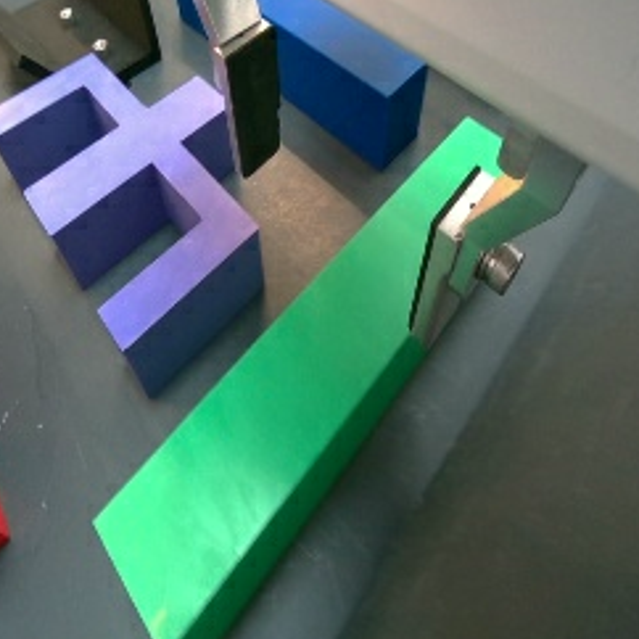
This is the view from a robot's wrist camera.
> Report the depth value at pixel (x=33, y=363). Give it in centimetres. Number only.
18.3
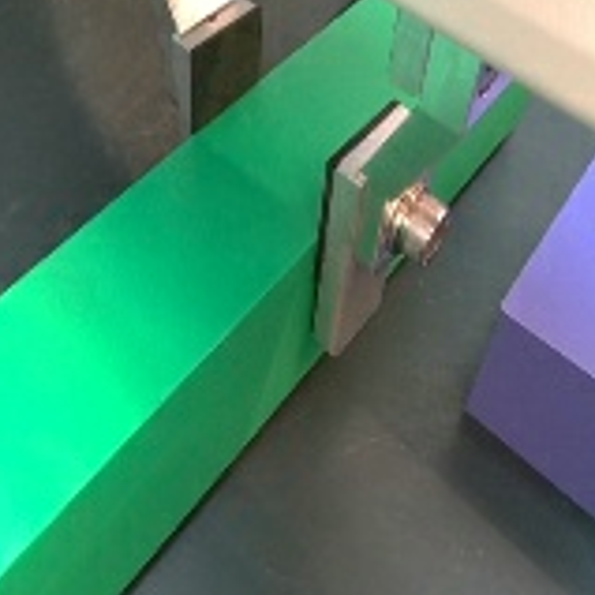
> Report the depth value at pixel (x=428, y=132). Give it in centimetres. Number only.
12.6
